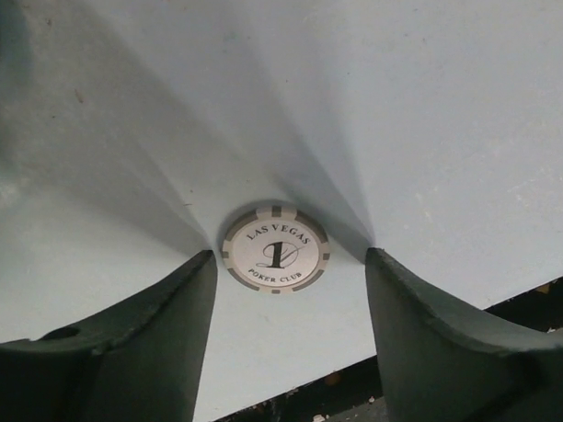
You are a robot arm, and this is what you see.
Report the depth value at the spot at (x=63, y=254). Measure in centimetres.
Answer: The depth is 15.3 centimetres.
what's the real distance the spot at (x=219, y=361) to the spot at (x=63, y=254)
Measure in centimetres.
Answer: They're about 8.5 centimetres apart.
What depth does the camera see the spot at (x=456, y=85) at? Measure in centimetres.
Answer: Close to 11.4 centimetres.
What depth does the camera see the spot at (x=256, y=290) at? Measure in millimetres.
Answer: About 162 millimetres.
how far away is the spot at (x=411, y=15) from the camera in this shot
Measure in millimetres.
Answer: That's 104 millimetres.
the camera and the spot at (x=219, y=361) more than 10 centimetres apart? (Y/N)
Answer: Y
